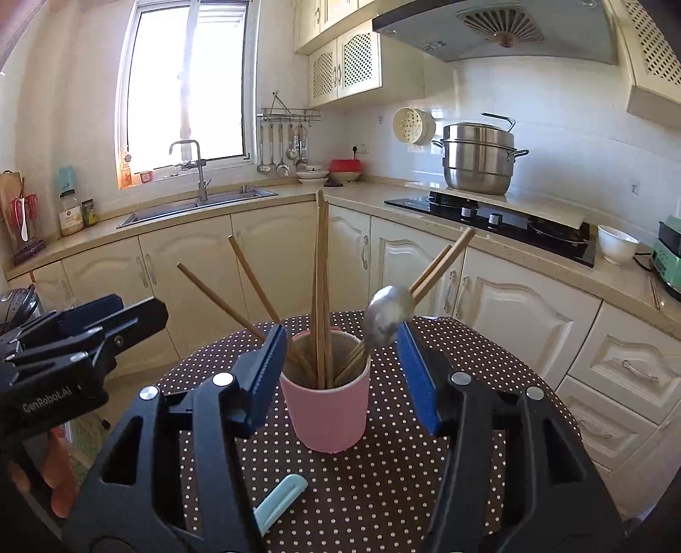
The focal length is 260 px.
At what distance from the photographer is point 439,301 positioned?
0.76m

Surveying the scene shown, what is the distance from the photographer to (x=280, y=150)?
1.60 meters

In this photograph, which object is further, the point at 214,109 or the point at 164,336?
the point at 214,109

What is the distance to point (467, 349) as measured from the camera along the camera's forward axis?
35.0 cm

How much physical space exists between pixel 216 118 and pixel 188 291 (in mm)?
1138

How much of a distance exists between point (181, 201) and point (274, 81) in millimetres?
978

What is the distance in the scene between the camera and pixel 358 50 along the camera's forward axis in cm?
105.9

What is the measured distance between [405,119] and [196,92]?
1325 mm

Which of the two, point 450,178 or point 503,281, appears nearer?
point 503,281

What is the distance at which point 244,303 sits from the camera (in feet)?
3.94

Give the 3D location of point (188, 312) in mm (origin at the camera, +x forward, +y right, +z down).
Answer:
(1045, -701, 230)

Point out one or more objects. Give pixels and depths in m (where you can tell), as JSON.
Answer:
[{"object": "pink cup", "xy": [325, 408], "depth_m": 0.184}, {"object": "light blue handle", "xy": [280, 501]}, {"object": "metal spoon", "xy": [387, 314], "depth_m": 0.174}, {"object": "round dotted table", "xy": [489, 374], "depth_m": 0.295}]

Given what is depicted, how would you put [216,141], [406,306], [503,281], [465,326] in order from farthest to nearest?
[216,141] → [503,281] → [465,326] → [406,306]

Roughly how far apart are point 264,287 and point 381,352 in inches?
38.61

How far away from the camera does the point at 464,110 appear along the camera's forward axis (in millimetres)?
1018

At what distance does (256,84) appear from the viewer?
1346 millimetres

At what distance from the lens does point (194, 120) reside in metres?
1.30

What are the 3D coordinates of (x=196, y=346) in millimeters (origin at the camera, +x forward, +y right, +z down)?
(1110, -718, 417)
